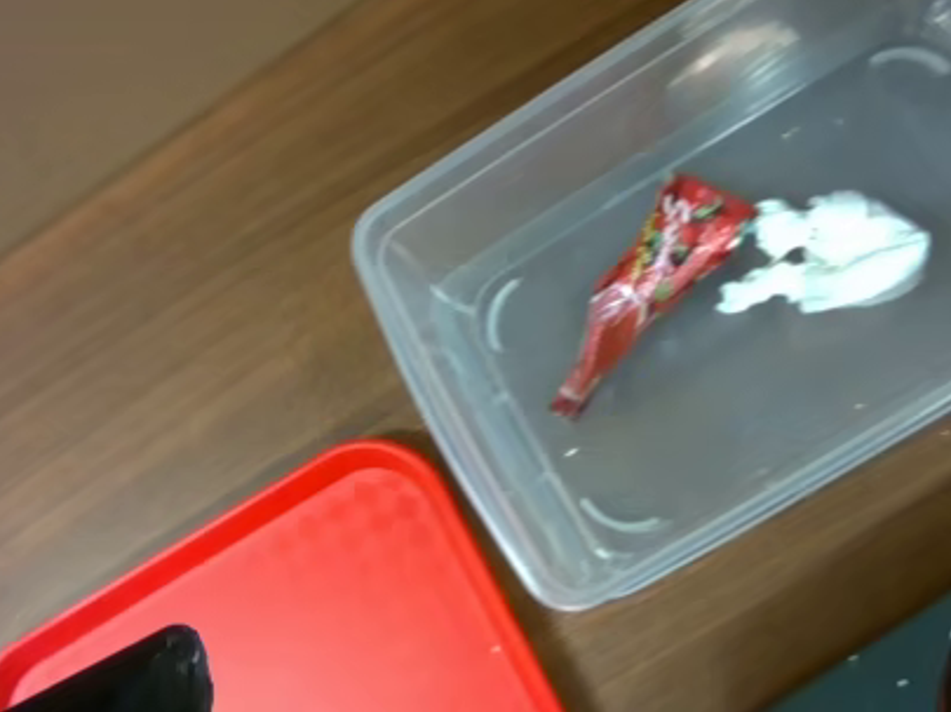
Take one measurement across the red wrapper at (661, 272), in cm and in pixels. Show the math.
Actual size ≈ 13.3 cm
Edges: (564, 415), (718, 190)
Size in pixels = √((718 − 564)² + (415 − 190)²) = 273 px
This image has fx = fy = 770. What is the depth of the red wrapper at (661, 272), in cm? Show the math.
Distance = focal length × actual size / size in pixels = 770 × 13.3 / 273 = 37.5 cm
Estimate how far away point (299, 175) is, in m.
0.447
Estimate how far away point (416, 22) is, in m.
0.452
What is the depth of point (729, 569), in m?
0.363
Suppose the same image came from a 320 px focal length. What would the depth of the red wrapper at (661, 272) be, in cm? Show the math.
Distance = focal length × actual size / size in pixels = 320 × 13.3 / 273 = 15.6 cm
